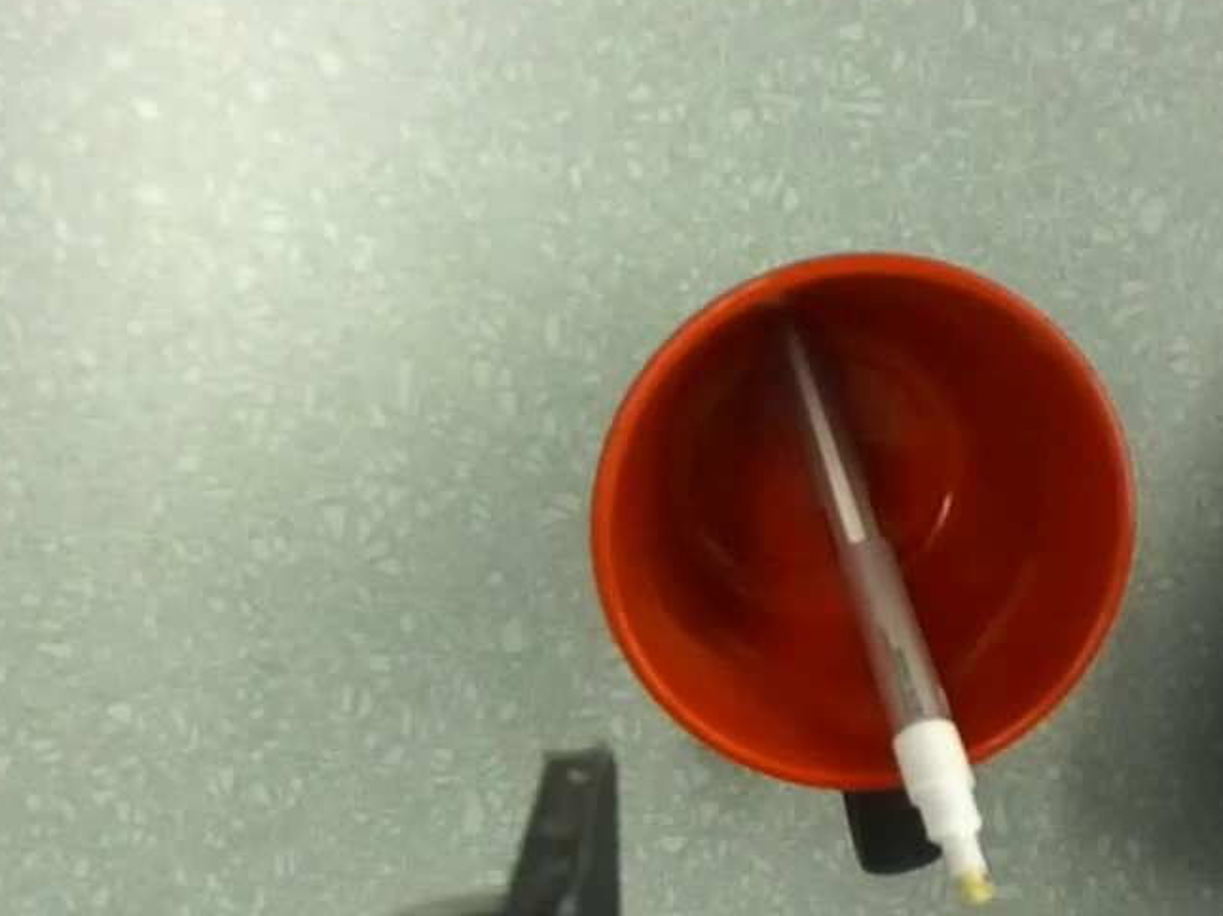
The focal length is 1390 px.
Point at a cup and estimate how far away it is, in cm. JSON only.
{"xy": [969, 393], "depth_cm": 27.0}
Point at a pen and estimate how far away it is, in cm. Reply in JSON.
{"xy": [926, 738], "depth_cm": 22.8}
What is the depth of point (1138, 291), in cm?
30.4
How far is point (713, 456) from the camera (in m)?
0.294
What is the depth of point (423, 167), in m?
0.294
